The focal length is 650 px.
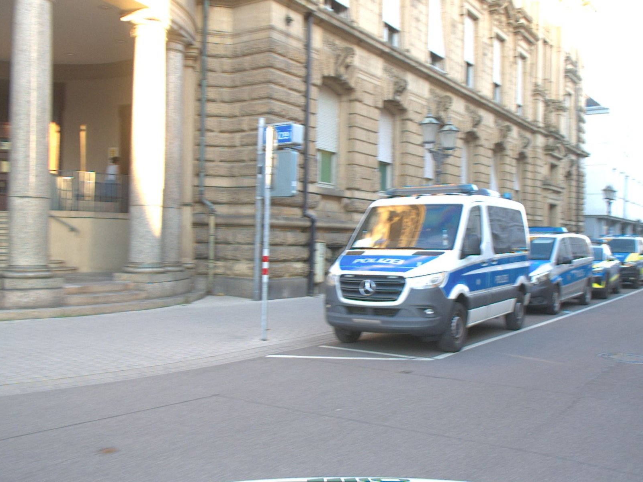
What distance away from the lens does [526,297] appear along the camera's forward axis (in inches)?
493

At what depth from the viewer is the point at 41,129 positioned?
11.7 meters

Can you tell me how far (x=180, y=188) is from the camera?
49.0 ft

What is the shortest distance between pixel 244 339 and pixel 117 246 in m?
7.91

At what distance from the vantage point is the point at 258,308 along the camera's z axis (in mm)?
14185

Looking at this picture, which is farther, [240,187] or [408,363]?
[240,187]

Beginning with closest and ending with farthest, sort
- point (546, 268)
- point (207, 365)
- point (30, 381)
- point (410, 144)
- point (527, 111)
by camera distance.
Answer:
point (30, 381)
point (207, 365)
point (546, 268)
point (410, 144)
point (527, 111)

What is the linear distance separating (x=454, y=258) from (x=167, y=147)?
7988mm

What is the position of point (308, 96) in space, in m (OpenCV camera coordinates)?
(-0.34, -3.69, 17.38)

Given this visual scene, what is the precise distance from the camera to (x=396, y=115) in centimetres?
2275

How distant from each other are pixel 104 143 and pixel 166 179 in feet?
20.3

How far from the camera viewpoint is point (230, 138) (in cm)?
1664

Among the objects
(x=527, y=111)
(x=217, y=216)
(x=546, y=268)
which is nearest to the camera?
(x=546, y=268)

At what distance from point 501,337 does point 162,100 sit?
843 cm

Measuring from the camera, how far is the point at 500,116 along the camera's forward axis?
30592 millimetres

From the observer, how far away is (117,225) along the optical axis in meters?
16.8

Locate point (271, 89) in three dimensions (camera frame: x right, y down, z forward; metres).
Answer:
(-1.25, -3.56, 16.01)

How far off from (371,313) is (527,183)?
90.1ft

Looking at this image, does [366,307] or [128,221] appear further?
[128,221]

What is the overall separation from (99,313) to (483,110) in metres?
21.2

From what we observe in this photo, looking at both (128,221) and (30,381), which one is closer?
(30,381)

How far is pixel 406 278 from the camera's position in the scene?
8823 mm

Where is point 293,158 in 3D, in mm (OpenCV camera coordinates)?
(-633, -1808, 14935)
